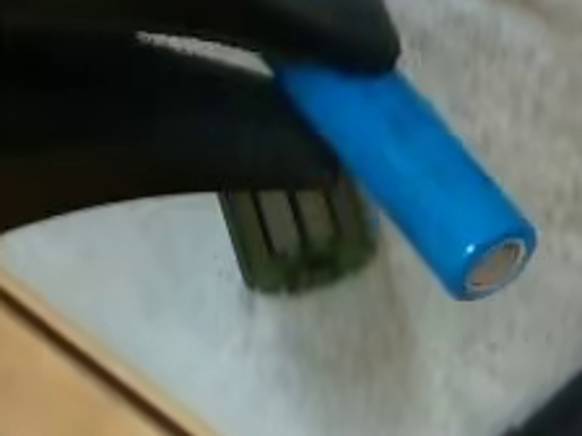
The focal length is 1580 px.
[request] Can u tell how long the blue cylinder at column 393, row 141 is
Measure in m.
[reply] It's 0.048m long.
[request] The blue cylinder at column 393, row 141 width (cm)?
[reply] Best guess: 1.8cm.
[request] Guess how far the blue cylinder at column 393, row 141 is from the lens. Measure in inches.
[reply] About 10.7in.
